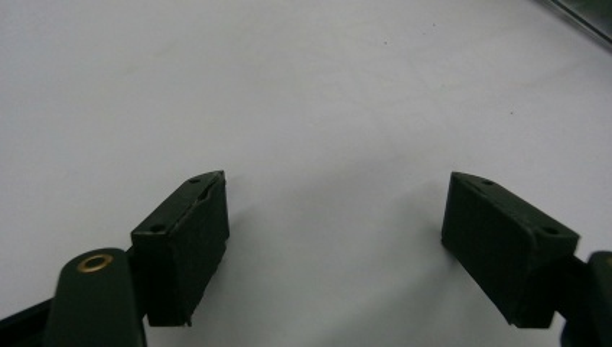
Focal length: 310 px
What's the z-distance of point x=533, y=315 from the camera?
7.7 cm
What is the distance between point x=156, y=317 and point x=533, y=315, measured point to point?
9.3 cm
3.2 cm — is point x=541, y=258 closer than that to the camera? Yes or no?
no
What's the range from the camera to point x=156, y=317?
7.6 cm
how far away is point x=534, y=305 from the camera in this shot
7.6 cm
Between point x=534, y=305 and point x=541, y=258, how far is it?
1.3 cm
